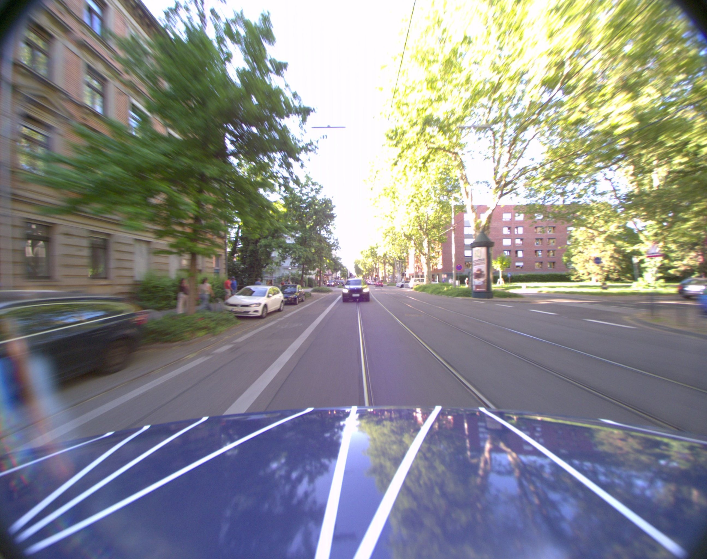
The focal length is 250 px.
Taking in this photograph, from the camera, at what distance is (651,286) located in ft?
85.7

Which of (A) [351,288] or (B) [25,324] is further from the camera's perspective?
(A) [351,288]

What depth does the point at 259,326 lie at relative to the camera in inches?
400

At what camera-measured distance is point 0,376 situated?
3013 millimetres

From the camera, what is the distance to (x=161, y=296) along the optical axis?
1191 centimetres

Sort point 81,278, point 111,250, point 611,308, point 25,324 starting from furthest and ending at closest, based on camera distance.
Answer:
point 611,308 → point 111,250 → point 81,278 → point 25,324

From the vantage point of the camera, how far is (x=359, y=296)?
56.7 feet

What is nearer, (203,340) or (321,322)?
(203,340)

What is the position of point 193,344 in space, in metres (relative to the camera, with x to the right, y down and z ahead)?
(-4.45, 1.70, 6.85)

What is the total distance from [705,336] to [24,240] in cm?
2065

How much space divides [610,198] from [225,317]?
43.6 m

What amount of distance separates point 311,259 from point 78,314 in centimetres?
1794

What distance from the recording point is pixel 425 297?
22.5m

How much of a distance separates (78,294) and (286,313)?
8.30 m

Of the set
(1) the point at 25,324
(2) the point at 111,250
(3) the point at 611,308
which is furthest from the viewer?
(3) the point at 611,308

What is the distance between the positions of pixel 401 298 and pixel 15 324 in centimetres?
2067

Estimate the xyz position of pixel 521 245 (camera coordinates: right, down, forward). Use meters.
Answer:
(42.88, -9.40, 63.74)

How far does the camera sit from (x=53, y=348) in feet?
11.7

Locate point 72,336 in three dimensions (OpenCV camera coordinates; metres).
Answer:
(-4.43, 0.85, 3.89)

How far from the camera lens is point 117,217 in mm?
5111

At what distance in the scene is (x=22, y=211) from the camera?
26.5 feet

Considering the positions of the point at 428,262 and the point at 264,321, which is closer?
the point at 264,321

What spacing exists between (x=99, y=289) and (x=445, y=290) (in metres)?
24.6
